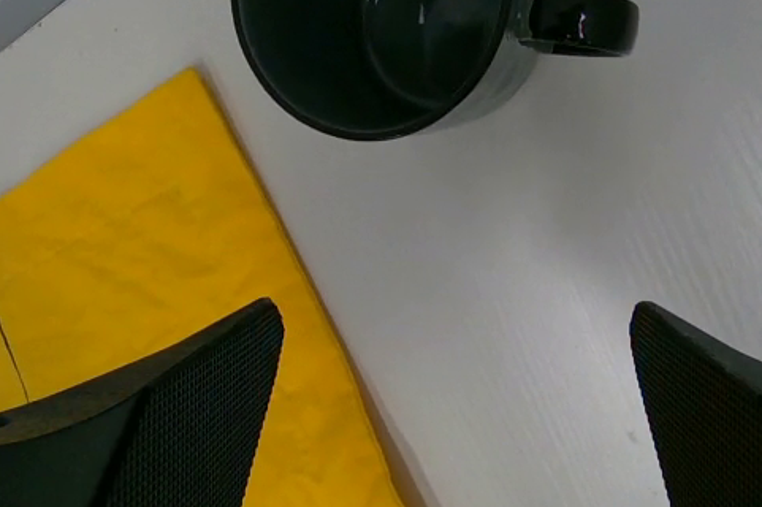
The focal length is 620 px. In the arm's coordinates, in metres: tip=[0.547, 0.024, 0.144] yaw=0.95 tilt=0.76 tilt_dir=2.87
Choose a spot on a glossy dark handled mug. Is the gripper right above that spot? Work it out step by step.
Glossy dark handled mug: at (392, 10)
Going straight down, the gripper lands at: (546, 230)
Error right in the picture ≈ -0.066 m
Error up in the picture ≈ 0.093 m
Picture right, in the arm's axes = (cos(yaw), sin(yaw)) = (cos(0.95), sin(0.95)) = (0.582, 0.813)
Picture up, in the arm's axes = (-sin(yaw), cos(yaw)) = (-0.813, 0.582)
Move = error right × picture right + error up × picture up = -0.066 × (0.582, 0.813) + 0.093 × (-0.813, 0.582) = (-0.114, 0.000) m
Goal = tip + move = (0.547, 0.024) + (-0.114, 0.000) = (0.433, 0.024) m
Distance to move = √((-0.114)² + 0.000²) = 0.114 m
Lined up (within 0.02 m)? 0.114 ≥ 0.02, so no
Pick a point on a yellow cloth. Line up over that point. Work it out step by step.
Yellow cloth: at (146, 235)
Going straight down, the gripper lands at: (546, 230)
Error right in the picture ≈ -0.209 m
Error up in the picture ≈ -0.013 m
Picture right, in the arm's axes = (cos(yaw), sin(yaw)) = (cos(0.95), sin(0.95)) = (0.582, 0.813)
Picture up, in the arm's axes = (-sin(yaw), cos(yaw)) = (-0.813, 0.582)
Move = error right × picture right + error up × picture up = -0.209 × (0.582, 0.813) + (-0.013) × (-0.813, 0.582) = (-0.111, -0.177) m
Goal = tip + move = (0.547, 0.024) + (-0.111, -0.177) = (0.436, -0.153) m
Distance to move = √((-0.111)² + (-0.177)²) = 0.209 m
Lined up before the move (within 0.02 m)? 0.209 ≥ 0.02, so no
